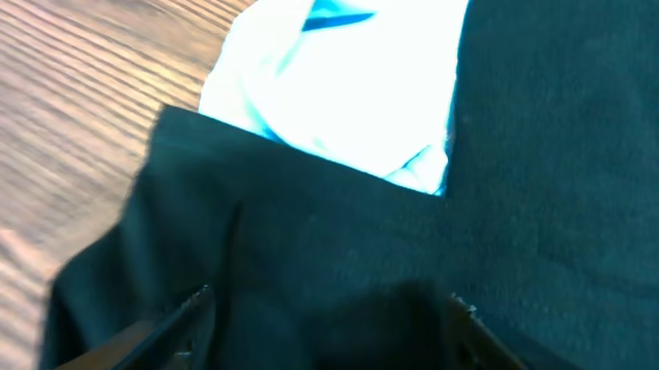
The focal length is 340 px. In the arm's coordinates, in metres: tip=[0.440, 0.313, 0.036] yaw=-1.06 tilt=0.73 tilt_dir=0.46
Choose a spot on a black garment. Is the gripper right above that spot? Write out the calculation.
Black garment: pixel (319, 245)
Where the gripper would land: (325, 300)
Gap right in the picture ≈ -0.002 m
Gap up in the picture ≈ 0.019 m
Picture right, in the arm's axes = (cos(yaw), sin(yaw)) = (cos(-1.06), sin(-1.06)) = (0.489, -0.872)
Picture up, in the arm's axes = (-sin(yaw), cos(yaw)) = (0.872, 0.489)
Move = gap right × picture right + gap up × picture up = -0.002 × (0.489, -0.872) + 0.019 × (0.872, 0.489) = (0.016, 0.011) m
New position = tip + move = (0.440, 0.313) + (0.016, 0.011) = (0.456, 0.324) m
Length of the move = √(0.016² + 0.011²) = 0.019 m
Lined up (within 0.02 m)? 0.019 < 0.02, so yes
